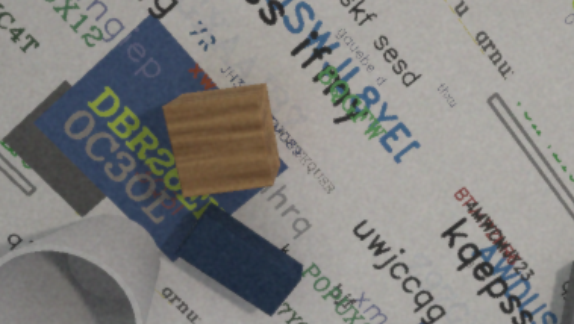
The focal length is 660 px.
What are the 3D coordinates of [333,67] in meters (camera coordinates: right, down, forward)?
(0.026, -0.050, 0.361)

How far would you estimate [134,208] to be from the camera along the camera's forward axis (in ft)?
1.28

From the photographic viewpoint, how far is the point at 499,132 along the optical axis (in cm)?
36.2

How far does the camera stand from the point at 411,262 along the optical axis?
0.38 meters

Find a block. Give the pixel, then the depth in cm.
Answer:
[240, 259], 36.6 cm

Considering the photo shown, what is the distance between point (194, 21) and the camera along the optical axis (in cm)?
36.2

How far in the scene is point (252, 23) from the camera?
0.36 m

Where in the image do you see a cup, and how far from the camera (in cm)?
(70, 305), 38.3 cm

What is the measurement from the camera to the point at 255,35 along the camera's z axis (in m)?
0.36

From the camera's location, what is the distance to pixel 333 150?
0.37m

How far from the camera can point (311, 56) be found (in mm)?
361
